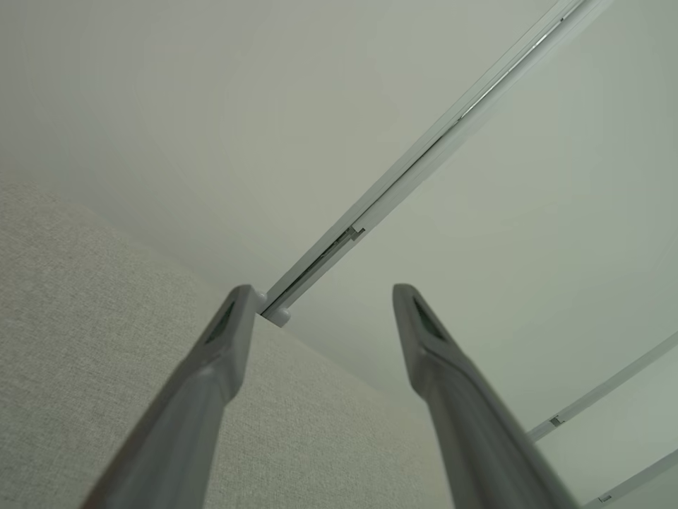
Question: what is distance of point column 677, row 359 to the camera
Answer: 41.4 inches

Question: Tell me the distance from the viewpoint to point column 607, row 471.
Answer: 45.8 inches

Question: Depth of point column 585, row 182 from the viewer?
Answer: 31.2 inches

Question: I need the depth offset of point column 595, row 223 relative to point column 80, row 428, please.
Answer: 25.7 inches

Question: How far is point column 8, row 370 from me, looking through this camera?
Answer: 7.4 inches

